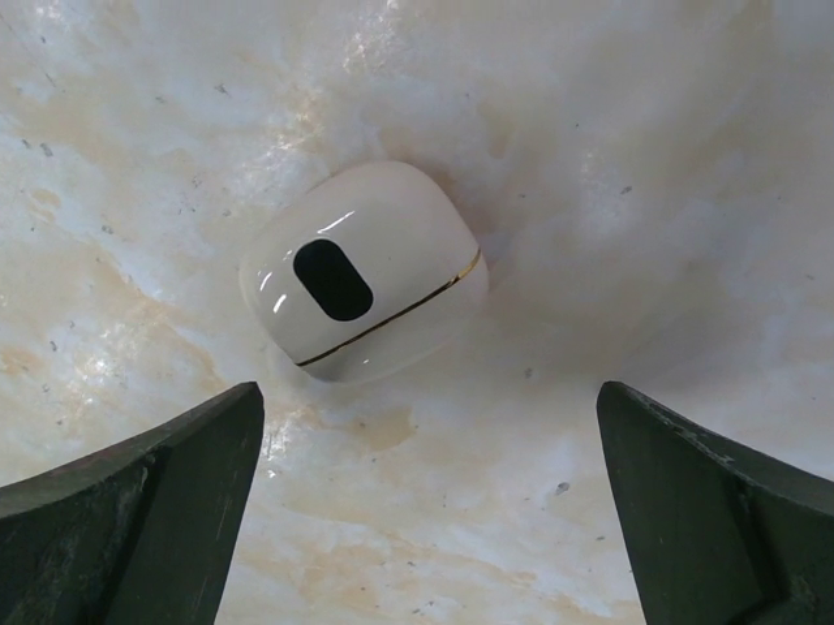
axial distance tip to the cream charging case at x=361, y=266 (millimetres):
8
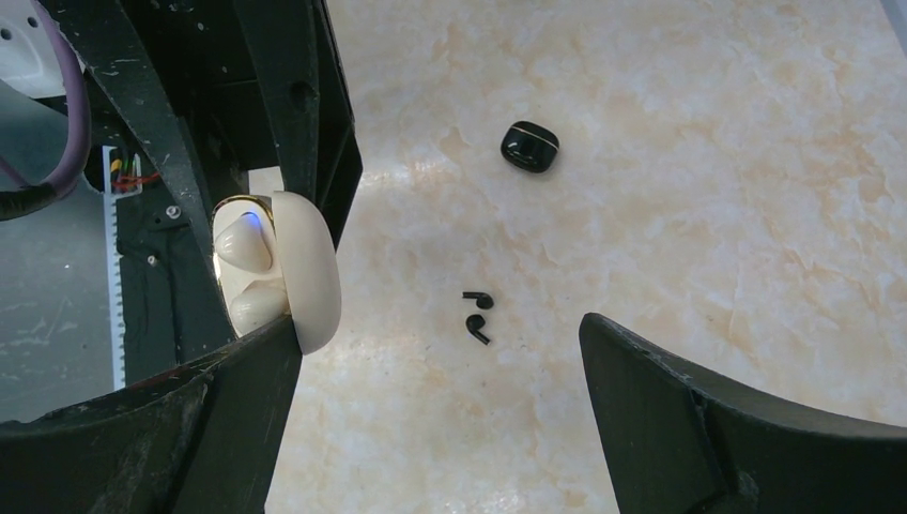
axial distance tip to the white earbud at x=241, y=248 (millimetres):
15
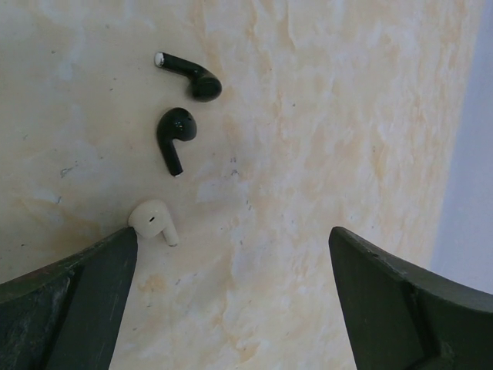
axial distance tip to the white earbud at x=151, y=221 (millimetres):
9
